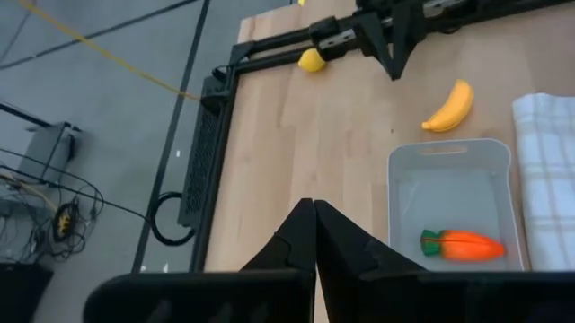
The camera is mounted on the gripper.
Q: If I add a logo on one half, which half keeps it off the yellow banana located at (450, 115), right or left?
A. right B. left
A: B
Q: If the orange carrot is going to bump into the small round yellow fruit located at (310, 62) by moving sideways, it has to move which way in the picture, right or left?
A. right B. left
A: B
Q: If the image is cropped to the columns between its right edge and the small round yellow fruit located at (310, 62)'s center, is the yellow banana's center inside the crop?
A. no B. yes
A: B
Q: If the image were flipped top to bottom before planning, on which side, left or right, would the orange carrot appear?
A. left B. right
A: B
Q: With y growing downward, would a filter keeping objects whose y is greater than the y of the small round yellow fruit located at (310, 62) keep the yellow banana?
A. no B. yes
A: B
